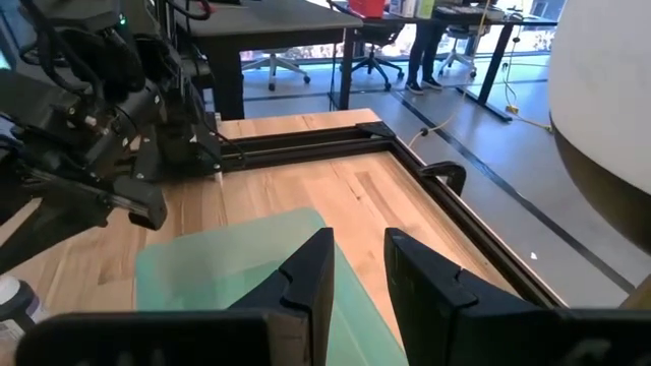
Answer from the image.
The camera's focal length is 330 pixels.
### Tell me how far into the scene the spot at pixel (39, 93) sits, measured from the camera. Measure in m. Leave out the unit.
0.226

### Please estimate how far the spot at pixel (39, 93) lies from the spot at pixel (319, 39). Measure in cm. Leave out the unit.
72.9

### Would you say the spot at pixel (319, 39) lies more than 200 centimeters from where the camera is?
No

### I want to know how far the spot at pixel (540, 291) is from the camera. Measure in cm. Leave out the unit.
36.9

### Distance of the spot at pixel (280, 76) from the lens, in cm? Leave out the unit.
315.0

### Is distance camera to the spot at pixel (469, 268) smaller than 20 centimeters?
No

